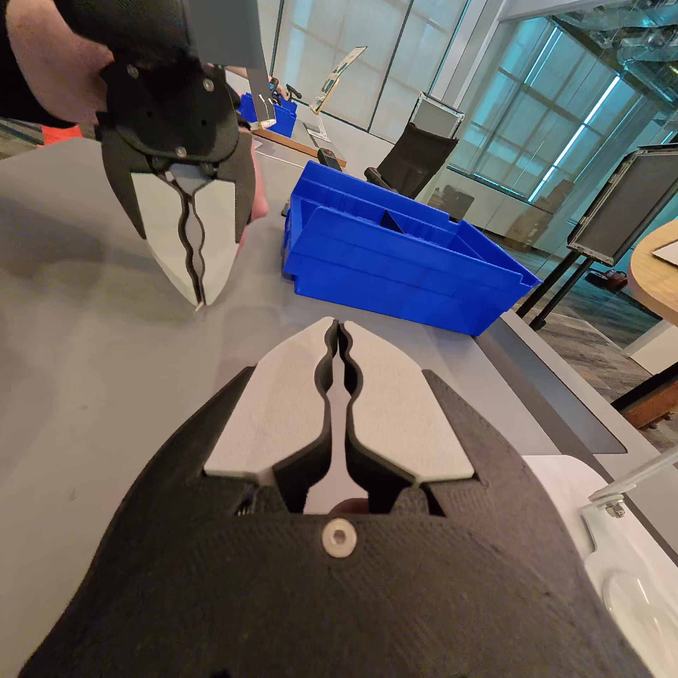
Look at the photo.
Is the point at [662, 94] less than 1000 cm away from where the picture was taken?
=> yes
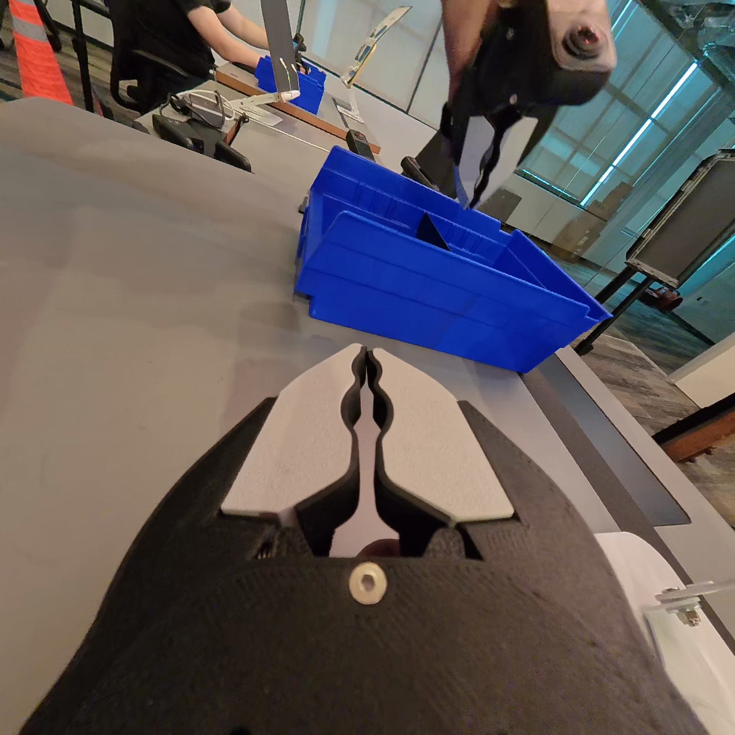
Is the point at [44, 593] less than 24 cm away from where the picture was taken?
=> yes
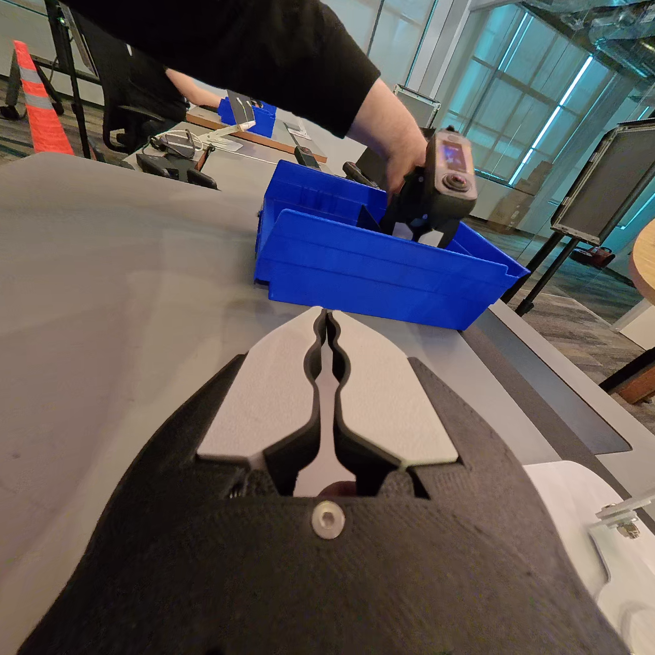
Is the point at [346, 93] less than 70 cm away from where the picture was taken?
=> yes
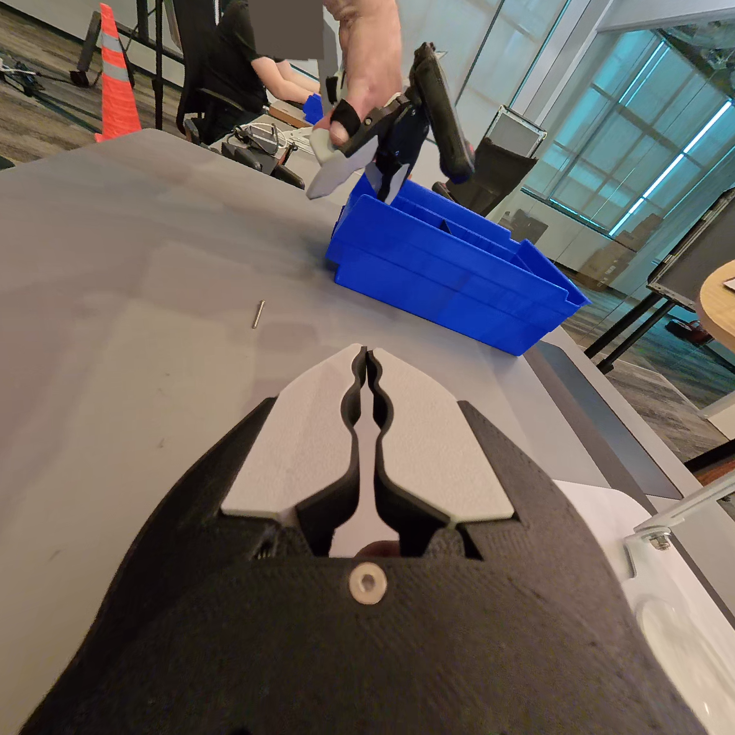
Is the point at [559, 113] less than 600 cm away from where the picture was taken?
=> yes
